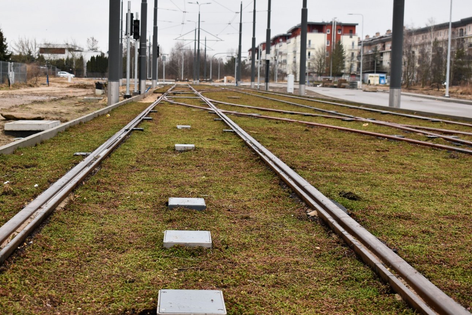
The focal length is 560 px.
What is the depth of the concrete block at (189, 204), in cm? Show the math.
Edge pixels: (168, 202), (205, 204)
Actual size ≈ 35.6 cm
Size in pixels = sqrt((205 - 168)^2 + (204 - 202)^2) = 37 px
Distance = focal length * actual size / size in pixels = 560 * 35.6 / 37 = 538.8 cm
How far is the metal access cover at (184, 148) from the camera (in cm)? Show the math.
Edge pixels: (174, 147), (194, 147)
Actual size ≈ 33.1 cm
Size in pixels = 194 - 174 = 20 px
Distance = focal length * actual size / size in pixels = 560 * 33.1 / 20 = 926.8 cm
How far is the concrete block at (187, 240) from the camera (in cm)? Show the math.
Edge pixels: (163, 239), (211, 239)
Actual size ≈ 36.2 cm
Size in pixels = 211 - 163 = 48 px
Distance = focal length * actual size / size in pixels = 560 * 36.2 / 48 = 422.3 cm
